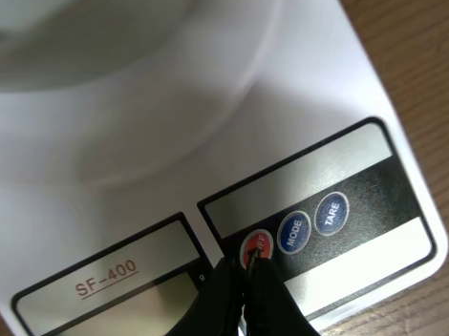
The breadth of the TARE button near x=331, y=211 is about 1.1 centimetres.
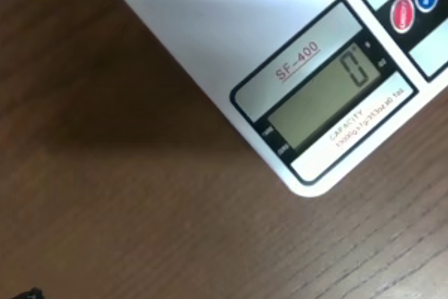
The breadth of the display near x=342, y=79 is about 1.9 centimetres.
